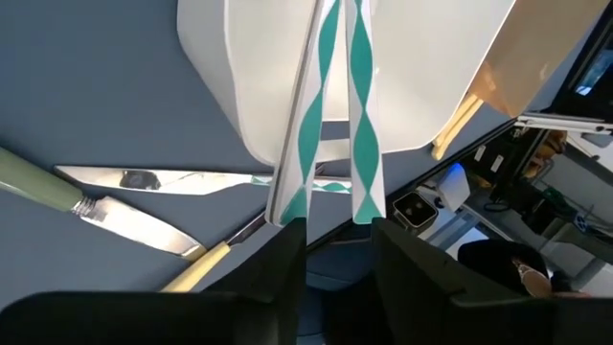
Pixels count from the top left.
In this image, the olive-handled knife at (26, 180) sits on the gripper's left.
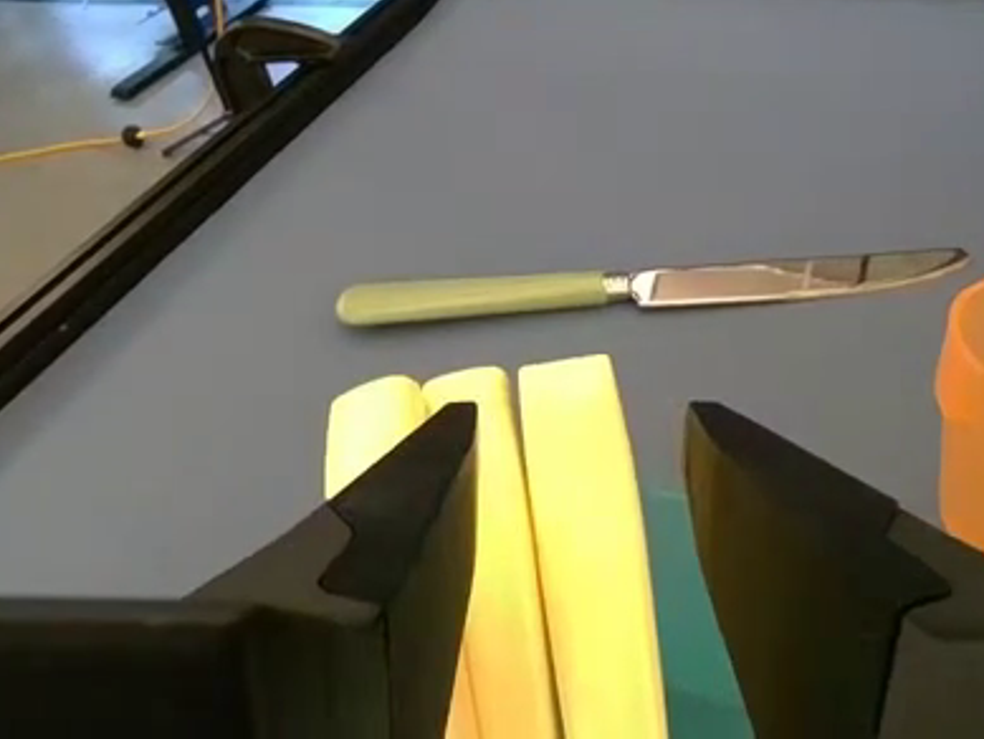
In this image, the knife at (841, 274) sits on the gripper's right.
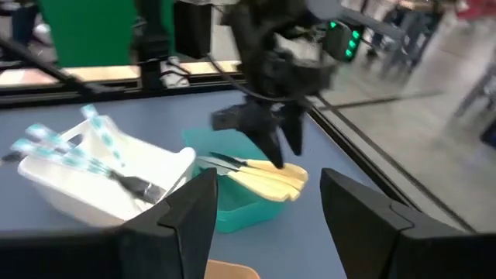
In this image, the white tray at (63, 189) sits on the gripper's left.
